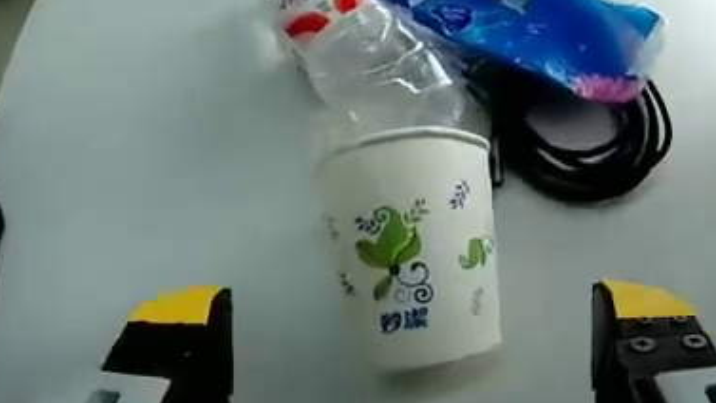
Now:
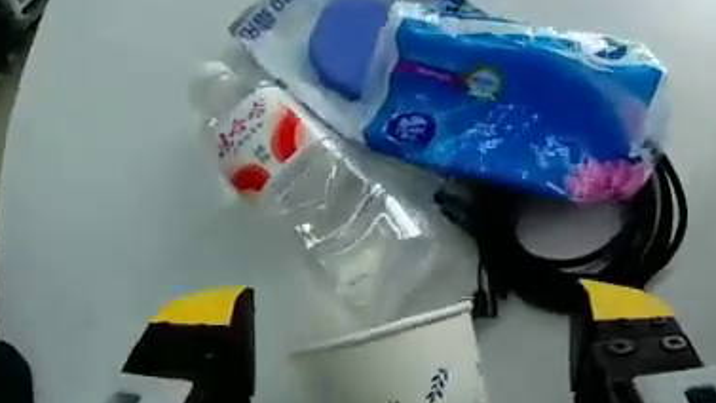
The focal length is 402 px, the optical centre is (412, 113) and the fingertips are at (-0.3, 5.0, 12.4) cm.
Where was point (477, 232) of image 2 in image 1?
[493, 114]
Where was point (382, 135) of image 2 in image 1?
[428, 13]
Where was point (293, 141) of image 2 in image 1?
[354, 0]
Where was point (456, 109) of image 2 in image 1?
[490, 11]
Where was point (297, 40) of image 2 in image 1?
out of view
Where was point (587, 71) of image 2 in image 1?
[599, 3]
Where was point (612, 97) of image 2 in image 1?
[615, 26]
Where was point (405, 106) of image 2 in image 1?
[447, 1]
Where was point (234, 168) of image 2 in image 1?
[293, 17]
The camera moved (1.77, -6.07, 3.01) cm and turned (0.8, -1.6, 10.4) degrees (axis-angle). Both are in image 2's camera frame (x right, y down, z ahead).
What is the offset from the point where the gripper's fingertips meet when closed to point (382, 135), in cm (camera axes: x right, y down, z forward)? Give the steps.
Match in image 1: (428, 13)
Lens distortion: small
Corrected for the turn = (428, 13) rotated by (-0.8, 1.6, -10.4) degrees = (421, 17)
Shift in y = 17 - 135 = -118 px
Pixels from centre = 17 - 113 = -96 px
Depth = (focal length * move down - pixels from centre * move ahead) / shift = (402 * (-6.07) - (-96) * 3.01) / (-118) = (-2440.14 - (-288.96)) / (-118) = -2151.18 / (-118) = 18.2 cm
Right of the camera = (x - centre x) * depth / focal length = (382 - 412) * 18.2 / 402 = -1.4 cm
Down from the camera = (y - centre y) * depth / focal length = (135 - 113) * 18.2 / 402 = 1.0 cm
Offset = (right, down, depth) - fingertips = (-1.4, 1.0, 18.2) - (-0.3, 5.0, 12.4) = (-1.1, -4.0, 5.8) cm
Between the fingers? no
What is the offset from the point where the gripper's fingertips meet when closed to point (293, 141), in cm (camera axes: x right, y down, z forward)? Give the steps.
Match in image 1: (354, 0)
Lens distortion: small
Corrected for the turn = (354, 0) rotated by (-0.8, 1.6, -10.4) degrees = (347, 18)
Shift in y = 18 - 141 = -123 px
Pixels from centre = 18 - 113 = -95 px
Depth = (focal length * move down - pixels from centre * move ahead) / shift = (402 * (-6.07) - (-95) * 3.01) / (-123) = (-2440.14 - (-285.95)) / (-123) = -2154.19 / (-123) = 17.5 cm
Right of the camera = (x - centre x) * depth / focal length = (293 - 412) * 17.5 / 402 = -5.2 cm
Down from the camera = (y - centre y) * depth / focal length = (141 - 113) * 17.5 / 402 = 1.2 cm
Offset = (right, down, depth) - fingertips = (-5.2, 1.2, 17.5) - (-0.3, 5.0, 12.4) = (-4.9, -3.8, 5.1) cm
Between the fingers? no
